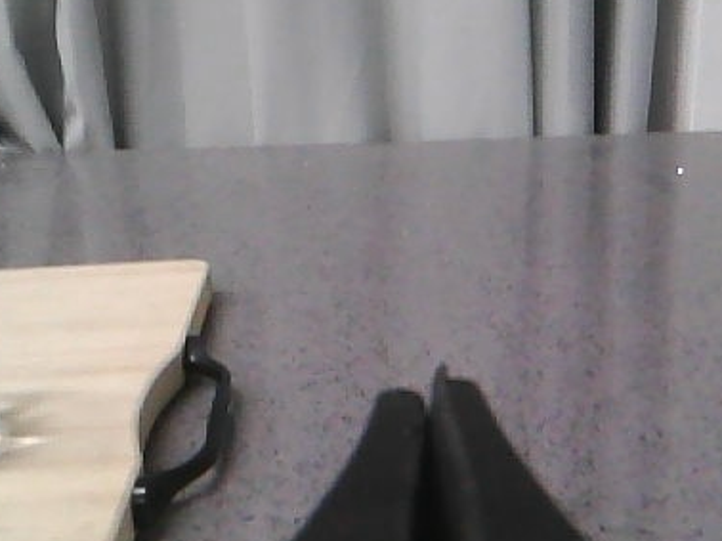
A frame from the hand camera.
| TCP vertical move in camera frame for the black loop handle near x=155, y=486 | down |
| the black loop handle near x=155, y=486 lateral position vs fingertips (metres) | 0.085 left |
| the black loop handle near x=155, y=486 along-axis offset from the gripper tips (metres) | 0.142 |
